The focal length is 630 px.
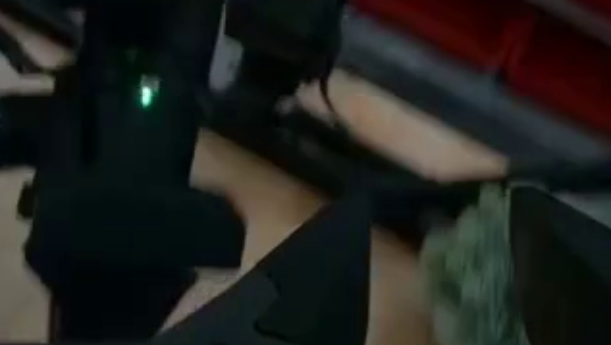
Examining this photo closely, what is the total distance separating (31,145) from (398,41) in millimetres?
1772

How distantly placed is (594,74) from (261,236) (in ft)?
5.642

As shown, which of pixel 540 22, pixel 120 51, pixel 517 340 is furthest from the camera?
pixel 540 22

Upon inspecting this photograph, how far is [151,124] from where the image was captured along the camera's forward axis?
0.242 m

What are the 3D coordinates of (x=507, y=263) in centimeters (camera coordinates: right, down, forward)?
(12.5, 5.6, 38.0)

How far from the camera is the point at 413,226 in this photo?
1.727ft

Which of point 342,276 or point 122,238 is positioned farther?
point 122,238

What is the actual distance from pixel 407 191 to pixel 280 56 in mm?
151

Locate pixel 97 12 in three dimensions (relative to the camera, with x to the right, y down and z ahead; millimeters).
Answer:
(-71, -55, 220)

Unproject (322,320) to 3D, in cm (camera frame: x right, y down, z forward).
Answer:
(0.2, 1.5, 6.6)

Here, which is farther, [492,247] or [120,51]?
[492,247]

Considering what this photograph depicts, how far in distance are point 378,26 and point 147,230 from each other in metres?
1.792

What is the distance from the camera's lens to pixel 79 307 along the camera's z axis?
22.8 centimetres

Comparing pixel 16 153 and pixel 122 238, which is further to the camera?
pixel 16 153

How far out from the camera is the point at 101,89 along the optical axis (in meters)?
0.238

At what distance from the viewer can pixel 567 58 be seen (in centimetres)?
188.6

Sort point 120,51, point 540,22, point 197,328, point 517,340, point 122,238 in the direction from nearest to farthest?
point 197,328 < point 122,238 < point 120,51 < point 517,340 < point 540,22

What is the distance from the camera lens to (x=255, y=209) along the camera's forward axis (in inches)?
20.02

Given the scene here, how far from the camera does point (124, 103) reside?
0.783 feet

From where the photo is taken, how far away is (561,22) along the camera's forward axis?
1769 millimetres

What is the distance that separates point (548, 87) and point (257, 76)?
1.480 meters

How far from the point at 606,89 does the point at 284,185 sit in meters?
1.653

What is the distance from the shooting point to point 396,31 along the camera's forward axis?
1897mm
